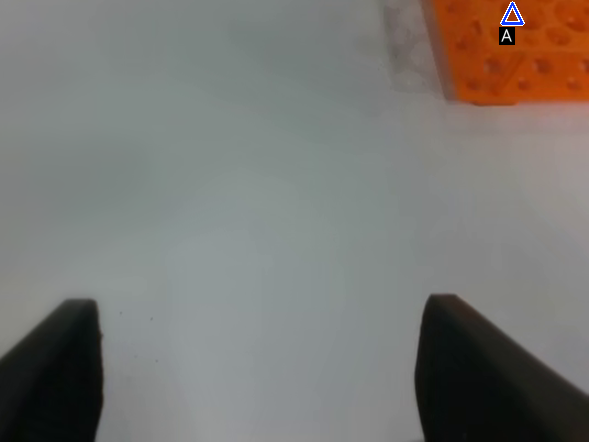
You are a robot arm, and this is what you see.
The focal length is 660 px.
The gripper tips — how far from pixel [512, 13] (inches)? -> ~14.4 inches.
